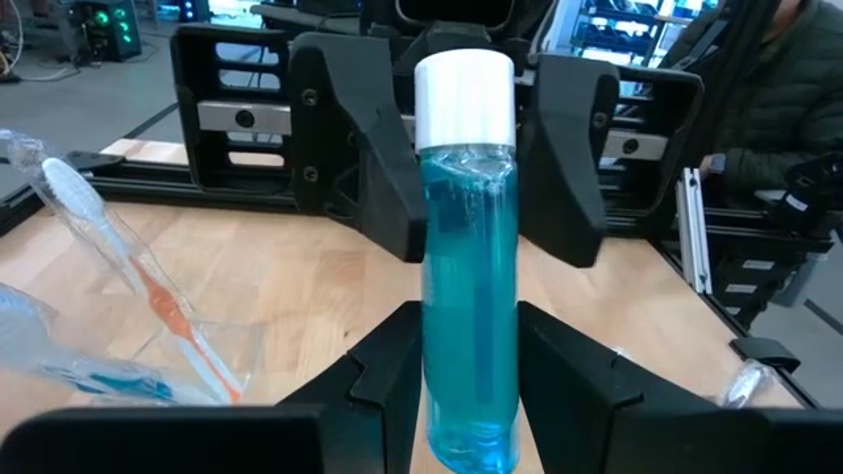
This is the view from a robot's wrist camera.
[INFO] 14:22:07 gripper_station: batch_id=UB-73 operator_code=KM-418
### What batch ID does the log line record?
The batch ID recorded is UB-73.

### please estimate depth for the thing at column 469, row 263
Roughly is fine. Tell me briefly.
3 inches.

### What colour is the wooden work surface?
The work surface is a light tan colour.

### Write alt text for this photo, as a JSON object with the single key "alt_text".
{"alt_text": "A robot gripper holds a white-capped bottle of blue liquid above a wooden table, with a wrapped toothbrush to the left."}

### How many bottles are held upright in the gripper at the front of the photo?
There is one bottle held in the gripper.

